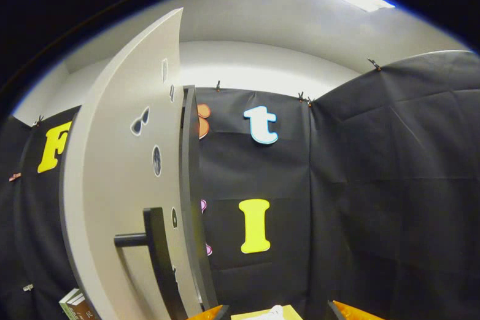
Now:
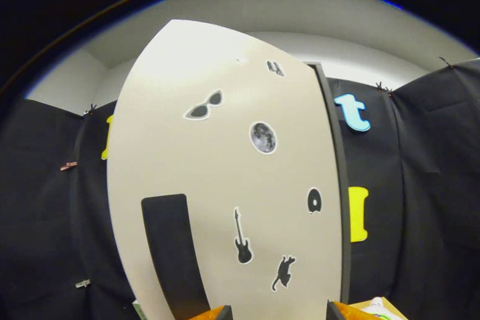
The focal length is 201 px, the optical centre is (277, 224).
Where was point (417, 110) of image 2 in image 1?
[331, 120]
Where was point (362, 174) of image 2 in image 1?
[263, 186]
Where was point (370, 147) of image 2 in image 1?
[275, 159]
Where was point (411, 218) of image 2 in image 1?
[318, 227]
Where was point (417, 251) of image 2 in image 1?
[326, 260]
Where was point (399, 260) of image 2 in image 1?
[309, 269]
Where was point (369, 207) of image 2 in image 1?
[271, 218]
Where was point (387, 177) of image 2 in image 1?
[293, 188]
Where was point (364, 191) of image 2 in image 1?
[265, 203]
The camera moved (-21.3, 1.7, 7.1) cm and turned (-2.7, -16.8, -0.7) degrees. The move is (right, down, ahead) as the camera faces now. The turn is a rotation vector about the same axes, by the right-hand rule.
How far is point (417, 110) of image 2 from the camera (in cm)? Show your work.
In image 1: (331, 120)
Lens distortion: too large to triangulate
Depth ≈ 77.7 cm
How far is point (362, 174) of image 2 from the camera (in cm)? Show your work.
In image 1: (263, 186)
Lens distortion: too large to triangulate
Depth ≈ 100.4 cm
